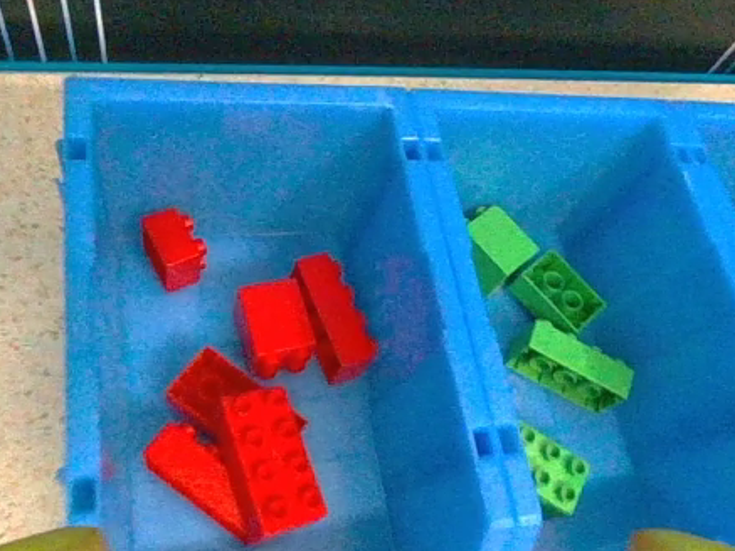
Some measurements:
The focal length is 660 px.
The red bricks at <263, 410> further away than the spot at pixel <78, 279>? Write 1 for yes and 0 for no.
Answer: 1
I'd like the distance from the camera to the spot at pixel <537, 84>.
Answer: approx. 52.6 cm
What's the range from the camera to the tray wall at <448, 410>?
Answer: approx. 25.9 cm
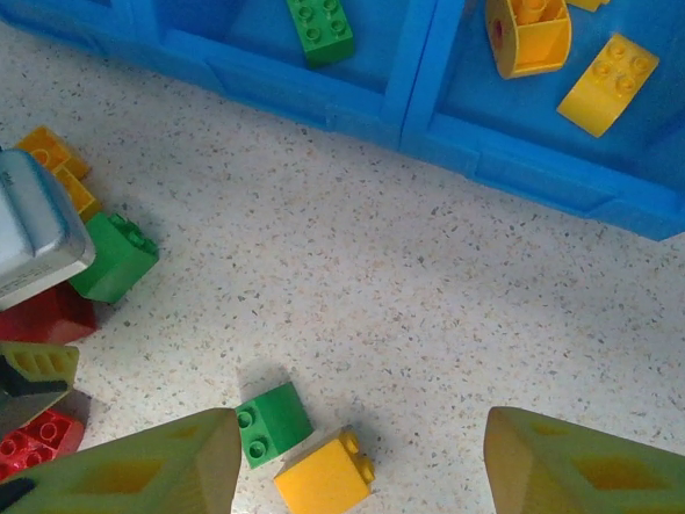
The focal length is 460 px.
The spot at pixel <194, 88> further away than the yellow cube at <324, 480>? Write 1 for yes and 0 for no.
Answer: 1
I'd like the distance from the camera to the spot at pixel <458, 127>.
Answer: approx. 22.9 cm
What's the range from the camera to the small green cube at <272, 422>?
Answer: approx. 23.2 cm
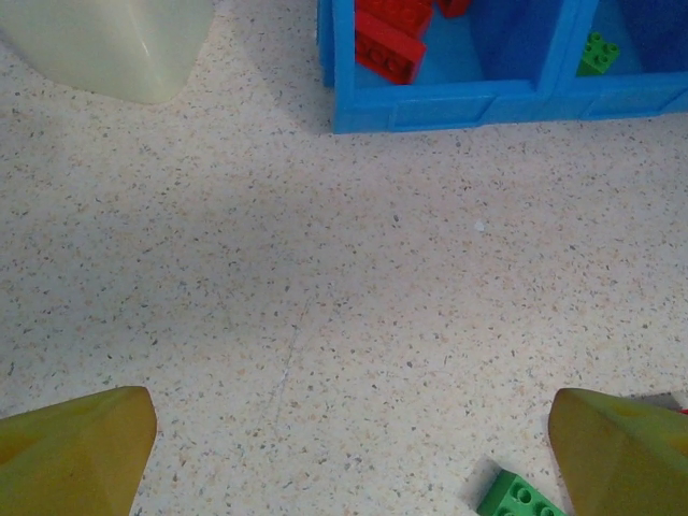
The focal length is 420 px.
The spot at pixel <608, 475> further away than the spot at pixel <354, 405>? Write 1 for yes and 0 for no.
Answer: 0
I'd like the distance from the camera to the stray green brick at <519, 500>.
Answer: approx. 24.0 cm
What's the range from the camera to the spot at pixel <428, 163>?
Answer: approx. 32.8 cm
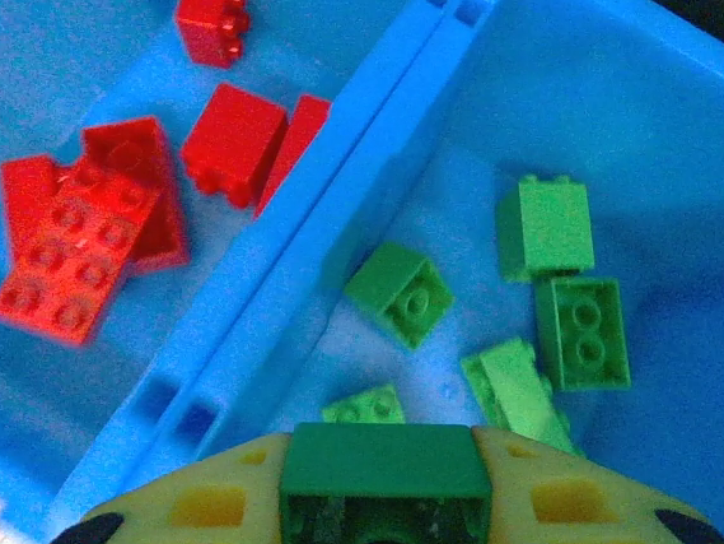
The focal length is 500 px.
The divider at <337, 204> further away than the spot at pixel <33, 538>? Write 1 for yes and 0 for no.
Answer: 0
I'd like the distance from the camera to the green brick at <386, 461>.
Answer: approx. 7.5 cm
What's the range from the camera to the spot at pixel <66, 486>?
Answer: approx. 11.0 cm
